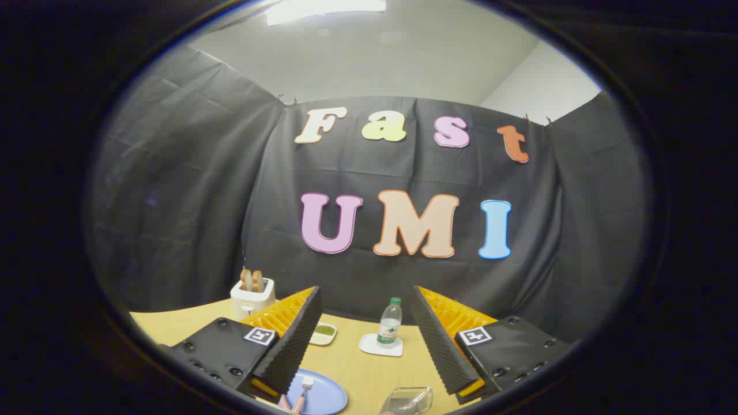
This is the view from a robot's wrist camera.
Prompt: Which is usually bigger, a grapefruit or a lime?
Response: A grapefruit is usually bigger than a lime.

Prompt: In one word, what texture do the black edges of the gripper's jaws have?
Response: Ridged

Prompt: What's the length of the vector from the small white dish @ (324,333) to the green cap @ (396,301)?
Response: Approximately 28.8 cm.

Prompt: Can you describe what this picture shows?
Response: A gripper's two jaws reach over a wooden table with a few kitchen items on it, in front of a dark curtain decorated with large colourful letters.

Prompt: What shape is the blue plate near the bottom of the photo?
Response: Round

